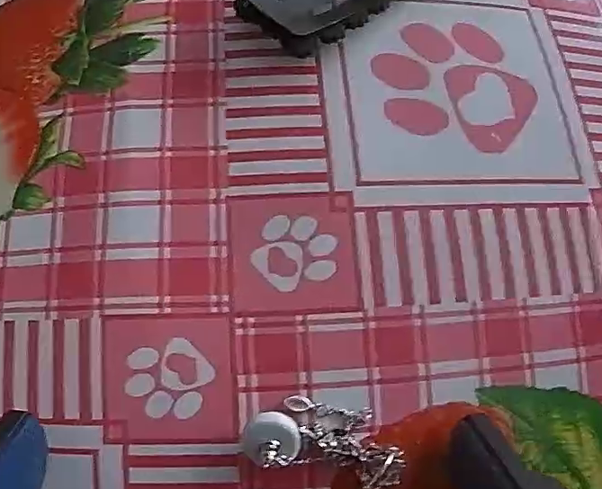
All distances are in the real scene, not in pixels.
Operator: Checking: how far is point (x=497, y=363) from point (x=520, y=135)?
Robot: 62 millimeters
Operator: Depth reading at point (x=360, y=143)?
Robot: 138 millimeters
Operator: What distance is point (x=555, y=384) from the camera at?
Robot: 123 millimeters
